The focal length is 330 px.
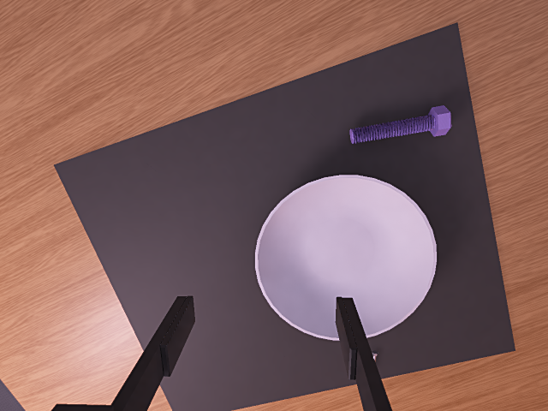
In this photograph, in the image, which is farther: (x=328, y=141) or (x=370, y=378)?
(x=328, y=141)

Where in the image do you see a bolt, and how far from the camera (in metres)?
[428,122], 0.324 metres

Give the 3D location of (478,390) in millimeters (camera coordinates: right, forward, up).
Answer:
(262, 423, -238)

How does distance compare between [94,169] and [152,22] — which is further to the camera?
[94,169]

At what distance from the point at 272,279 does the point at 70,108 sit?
11.57 inches

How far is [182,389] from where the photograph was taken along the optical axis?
0.452m

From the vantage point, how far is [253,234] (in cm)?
38.7

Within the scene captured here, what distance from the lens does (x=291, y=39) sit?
333 mm

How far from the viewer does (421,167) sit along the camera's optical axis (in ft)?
1.163

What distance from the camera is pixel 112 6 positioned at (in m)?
0.336

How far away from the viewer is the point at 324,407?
44.6cm

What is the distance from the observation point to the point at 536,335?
398 mm

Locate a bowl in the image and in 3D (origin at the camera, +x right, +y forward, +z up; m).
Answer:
(345, 254), at (0.083, 0.382, -0.057)

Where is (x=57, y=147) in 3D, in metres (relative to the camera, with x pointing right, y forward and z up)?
(-0.247, 0.378, 0.066)

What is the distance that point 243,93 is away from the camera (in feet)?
1.145

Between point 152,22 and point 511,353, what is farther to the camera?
point 511,353

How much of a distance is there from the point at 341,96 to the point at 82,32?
0.909ft

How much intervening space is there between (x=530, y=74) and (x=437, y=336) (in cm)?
30.4

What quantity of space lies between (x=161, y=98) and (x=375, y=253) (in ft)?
0.964
